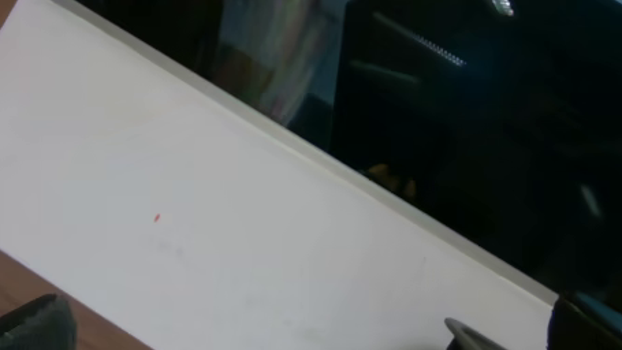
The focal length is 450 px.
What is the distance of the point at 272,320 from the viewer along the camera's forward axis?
0.65 metres

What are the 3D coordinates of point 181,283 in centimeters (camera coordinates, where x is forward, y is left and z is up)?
(64.4, 19.1, -15.9)

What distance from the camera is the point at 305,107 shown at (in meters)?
0.68

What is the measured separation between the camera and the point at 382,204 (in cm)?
64.7

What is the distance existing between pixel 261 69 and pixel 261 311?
0.36 meters

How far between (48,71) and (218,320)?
0.45 m

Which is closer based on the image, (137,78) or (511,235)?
(137,78)

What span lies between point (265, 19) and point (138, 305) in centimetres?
47.0

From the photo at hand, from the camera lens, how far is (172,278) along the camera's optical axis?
0.64m

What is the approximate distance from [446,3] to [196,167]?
44.4 centimetres

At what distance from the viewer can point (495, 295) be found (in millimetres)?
650

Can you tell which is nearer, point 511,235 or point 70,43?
point 70,43

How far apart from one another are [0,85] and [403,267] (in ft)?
2.16

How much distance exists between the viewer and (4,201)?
63.9 centimetres

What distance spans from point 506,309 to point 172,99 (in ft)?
1.86

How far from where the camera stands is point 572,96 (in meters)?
0.68

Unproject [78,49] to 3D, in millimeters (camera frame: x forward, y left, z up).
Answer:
(637, 348, 187)

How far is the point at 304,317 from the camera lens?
0.65 meters

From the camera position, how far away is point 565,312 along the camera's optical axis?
0.303ft

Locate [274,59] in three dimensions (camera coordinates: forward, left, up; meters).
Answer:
(0.679, 0.058, 0.178)
